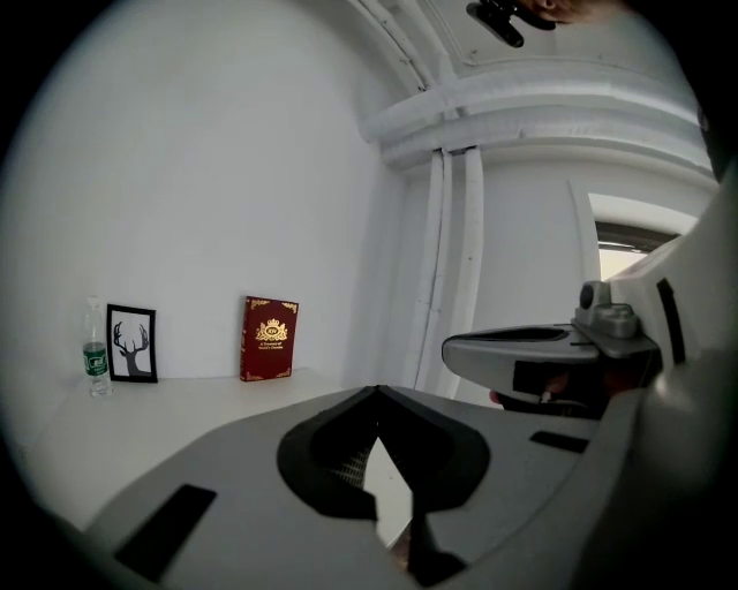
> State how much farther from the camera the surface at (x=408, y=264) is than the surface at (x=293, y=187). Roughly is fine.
494 millimetres
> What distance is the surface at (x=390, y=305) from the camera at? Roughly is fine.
1099 millimetres
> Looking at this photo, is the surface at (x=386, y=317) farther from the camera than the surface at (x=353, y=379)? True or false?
true
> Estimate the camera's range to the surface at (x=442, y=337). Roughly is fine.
710 millimetres
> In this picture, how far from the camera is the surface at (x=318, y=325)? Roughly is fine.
721 millimetres
